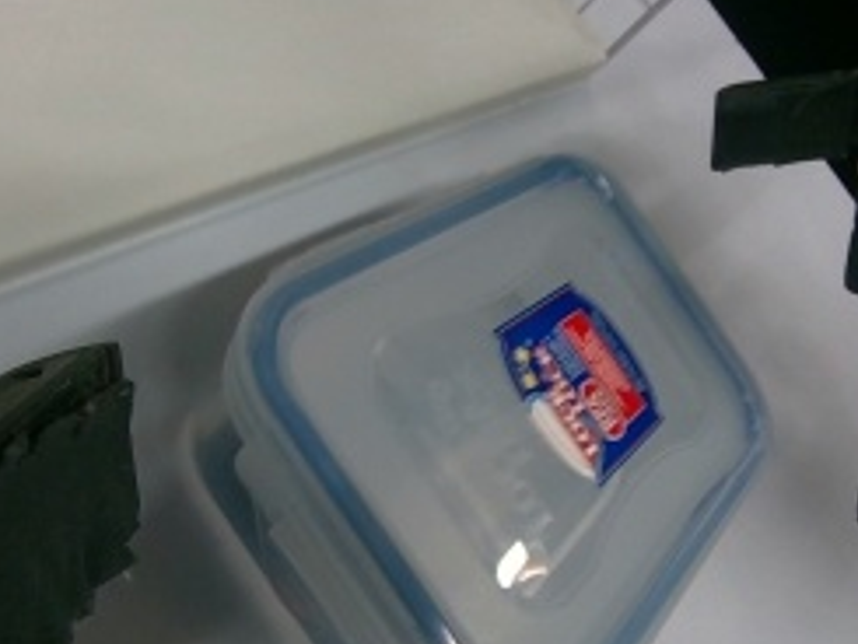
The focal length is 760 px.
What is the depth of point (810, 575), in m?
0.260
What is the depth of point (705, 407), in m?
0.178
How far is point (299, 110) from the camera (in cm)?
19.7
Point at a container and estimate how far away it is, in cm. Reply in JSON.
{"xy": [495, 407], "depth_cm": 14.1}
